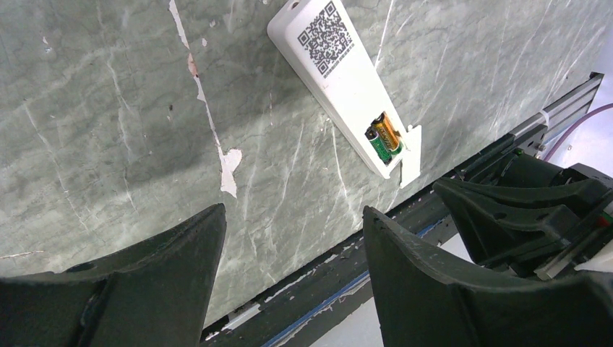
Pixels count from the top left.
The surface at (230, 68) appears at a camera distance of 15.7 cm.
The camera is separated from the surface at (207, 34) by 14.4 cm.
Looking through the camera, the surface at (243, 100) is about 16.9 cm away.
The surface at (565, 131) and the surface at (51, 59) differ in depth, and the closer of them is the surface at (51, 59).
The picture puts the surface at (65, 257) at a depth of 15.2 cm.
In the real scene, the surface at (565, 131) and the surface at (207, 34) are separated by 64.4 cm, point to point.
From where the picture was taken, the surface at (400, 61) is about 22.6 cm away.
